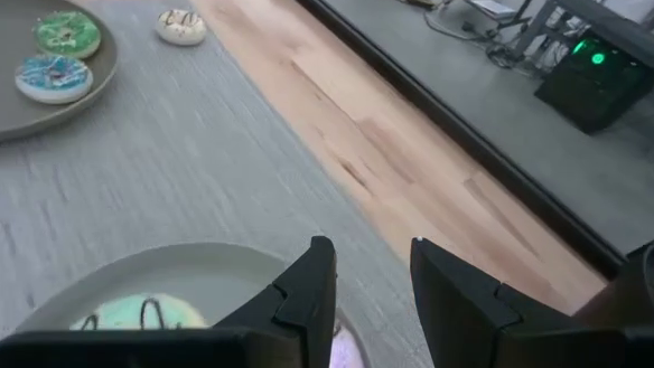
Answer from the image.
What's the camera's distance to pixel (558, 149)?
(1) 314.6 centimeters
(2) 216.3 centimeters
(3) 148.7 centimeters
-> (2)
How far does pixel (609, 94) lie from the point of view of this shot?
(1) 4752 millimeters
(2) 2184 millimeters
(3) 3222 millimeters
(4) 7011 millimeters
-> (2)
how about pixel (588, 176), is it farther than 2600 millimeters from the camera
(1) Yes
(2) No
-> (2)
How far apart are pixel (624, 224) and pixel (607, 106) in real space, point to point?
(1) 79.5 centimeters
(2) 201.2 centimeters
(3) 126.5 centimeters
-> (1)
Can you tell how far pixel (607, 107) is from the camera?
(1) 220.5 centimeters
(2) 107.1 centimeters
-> (1)
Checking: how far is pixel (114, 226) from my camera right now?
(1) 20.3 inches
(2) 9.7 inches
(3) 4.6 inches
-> (2)
